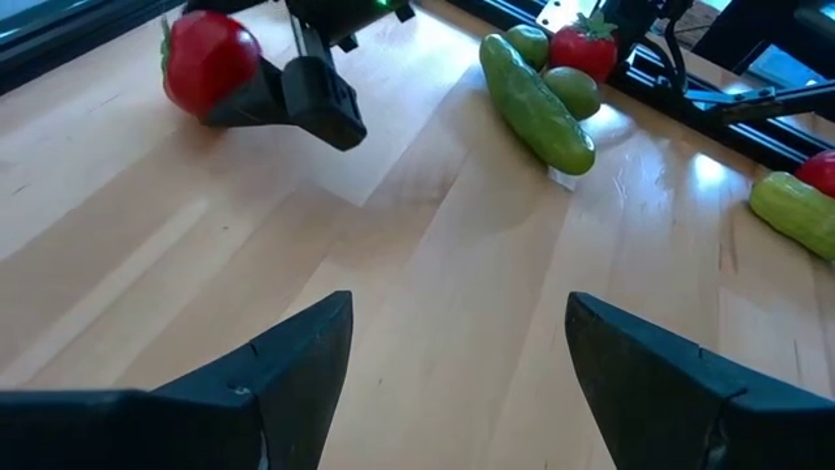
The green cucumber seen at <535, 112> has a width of 0.04 m.
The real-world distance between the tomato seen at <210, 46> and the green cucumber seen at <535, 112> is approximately 0.25 m.
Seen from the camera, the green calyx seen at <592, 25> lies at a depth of 0.42 m.
